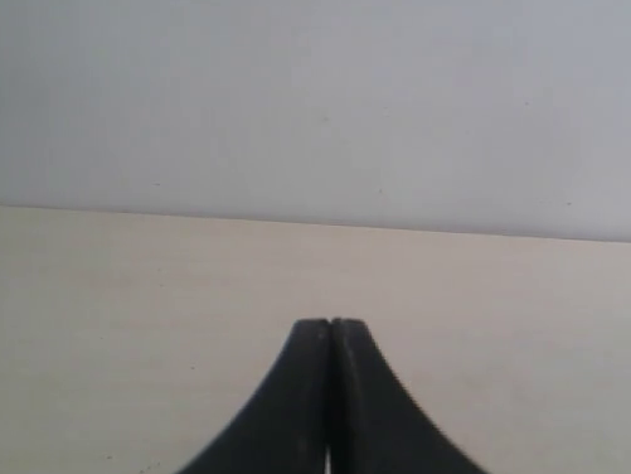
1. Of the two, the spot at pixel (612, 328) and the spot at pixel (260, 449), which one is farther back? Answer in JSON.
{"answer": "spot at pixel (612, 328)"}
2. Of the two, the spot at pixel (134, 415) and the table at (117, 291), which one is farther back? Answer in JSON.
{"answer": "table at (117, 291)"}
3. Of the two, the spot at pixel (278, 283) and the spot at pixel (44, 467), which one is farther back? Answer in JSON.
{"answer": "spot at pixel (278, 283)"}
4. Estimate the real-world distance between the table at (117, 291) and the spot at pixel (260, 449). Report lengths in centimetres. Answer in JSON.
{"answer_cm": 50.1}
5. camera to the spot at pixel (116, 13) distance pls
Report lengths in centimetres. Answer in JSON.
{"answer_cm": 59.8}
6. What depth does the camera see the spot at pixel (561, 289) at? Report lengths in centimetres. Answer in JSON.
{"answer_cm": 62.1}
